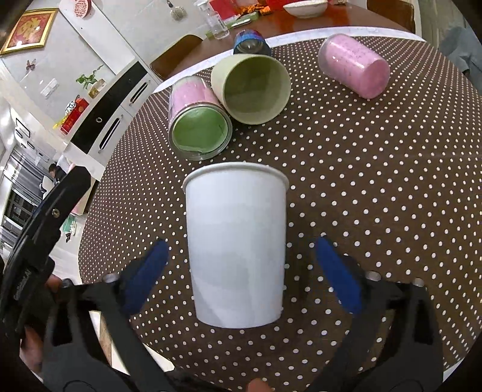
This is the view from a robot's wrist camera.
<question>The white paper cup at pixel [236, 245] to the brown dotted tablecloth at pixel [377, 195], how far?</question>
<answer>0.115 meters</answer>
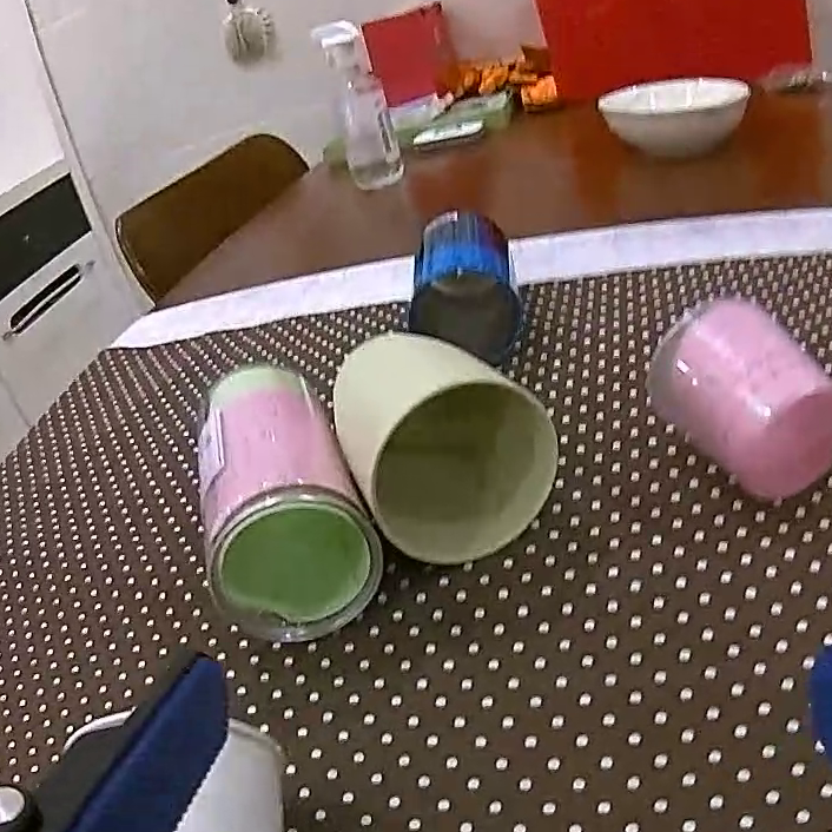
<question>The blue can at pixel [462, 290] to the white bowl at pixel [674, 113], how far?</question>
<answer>0.422 meters</answer>
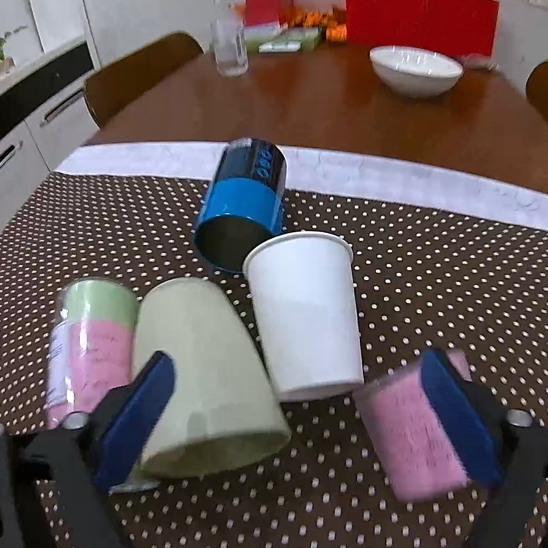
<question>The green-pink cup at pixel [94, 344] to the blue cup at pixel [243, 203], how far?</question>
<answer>0.140 meters</answer>
